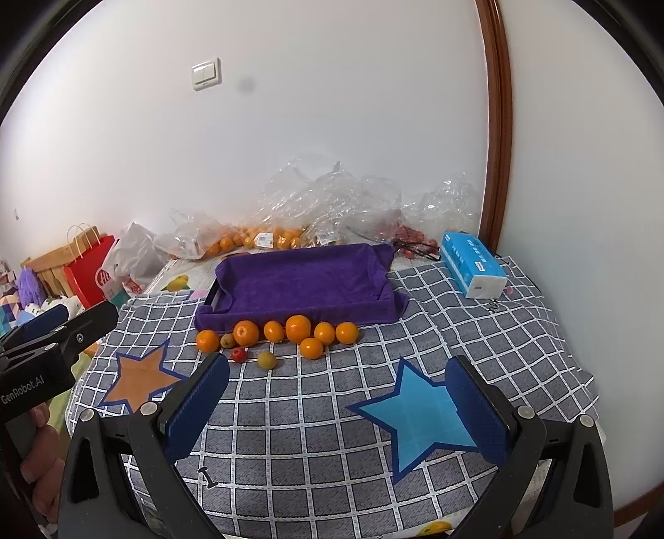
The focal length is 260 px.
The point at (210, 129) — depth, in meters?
Depth: 0.554 m.
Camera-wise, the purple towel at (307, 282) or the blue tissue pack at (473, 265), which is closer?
That would be the blue tissue pack.
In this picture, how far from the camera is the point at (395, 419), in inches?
It's 10.5 in away.
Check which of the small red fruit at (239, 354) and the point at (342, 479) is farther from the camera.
The small red fruit at (239, 354) is the farther one.
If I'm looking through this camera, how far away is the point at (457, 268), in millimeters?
About 460 mm from the camera.
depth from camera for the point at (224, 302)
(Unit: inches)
18.1 in.
